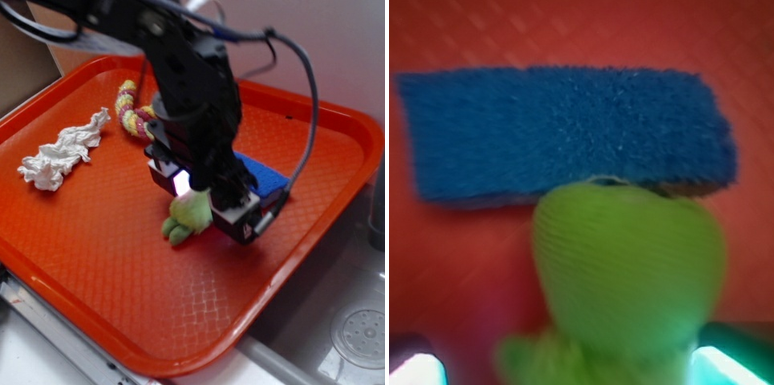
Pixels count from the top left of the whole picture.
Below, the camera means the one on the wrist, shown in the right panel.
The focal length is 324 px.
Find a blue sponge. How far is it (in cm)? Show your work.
Pixel: (564, 132)
Edges: (409, 143), (726, 120)
Size in pixels = sqrt((726 - 409)^2 + (143 - 120)^2) = 318 px
Actual size ≈ 6.9 cm
Distance = focal length * actual size / size in pixels = 324 * 6.9 / 318 = 7.0 cm
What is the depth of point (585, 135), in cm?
6.8
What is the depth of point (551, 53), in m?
0.088
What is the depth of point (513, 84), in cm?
7.0
